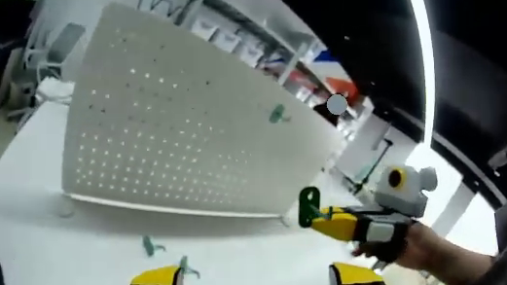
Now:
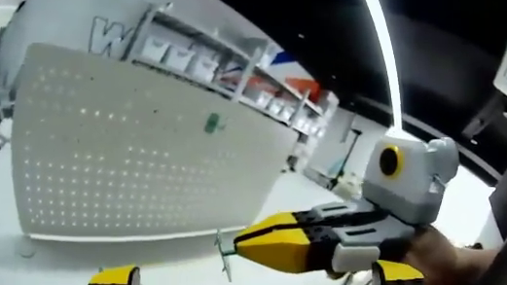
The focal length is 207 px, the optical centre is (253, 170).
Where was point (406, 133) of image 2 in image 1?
[434, 152]
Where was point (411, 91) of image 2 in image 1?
[445, 111]
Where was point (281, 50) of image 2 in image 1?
[325, 48]
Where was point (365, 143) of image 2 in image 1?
[393, 155]
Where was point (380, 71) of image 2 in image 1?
[419, 86]
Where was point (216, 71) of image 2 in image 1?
[260, 60]
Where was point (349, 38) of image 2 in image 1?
[394, 48]
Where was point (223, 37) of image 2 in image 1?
[270, 28]
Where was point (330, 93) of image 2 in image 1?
[366, 99]
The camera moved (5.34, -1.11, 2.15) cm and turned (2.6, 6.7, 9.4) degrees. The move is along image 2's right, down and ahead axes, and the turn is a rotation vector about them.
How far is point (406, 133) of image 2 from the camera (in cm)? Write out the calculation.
Same point in image 1: (434, 152)
Lens distortion: too large to triangulate
Depth ≈ 457.0 cm
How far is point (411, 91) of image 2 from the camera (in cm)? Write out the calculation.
Same point in image 1: (445, 111)
Lens distortion: too large to triangulate
Depth ≈ 288.2 cm
